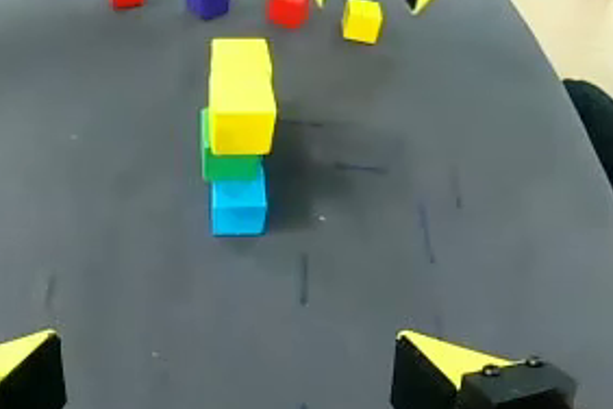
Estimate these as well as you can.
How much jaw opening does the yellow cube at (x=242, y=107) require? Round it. 3 centimetres
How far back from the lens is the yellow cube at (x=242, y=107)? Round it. 21 centimetres
